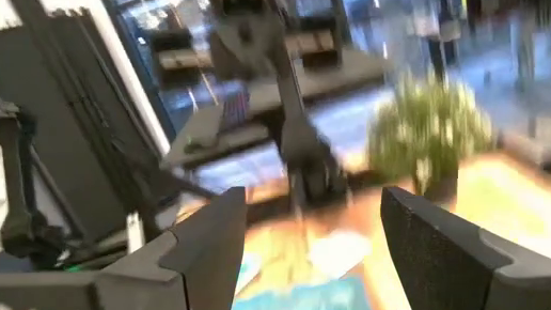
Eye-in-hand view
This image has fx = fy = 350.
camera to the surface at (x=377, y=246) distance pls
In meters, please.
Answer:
roughly 0.546 m
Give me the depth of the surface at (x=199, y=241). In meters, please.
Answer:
roughly 0.070 m
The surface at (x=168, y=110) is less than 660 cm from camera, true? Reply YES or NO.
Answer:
YES
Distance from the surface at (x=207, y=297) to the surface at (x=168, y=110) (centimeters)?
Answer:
roughly 379.7 cm
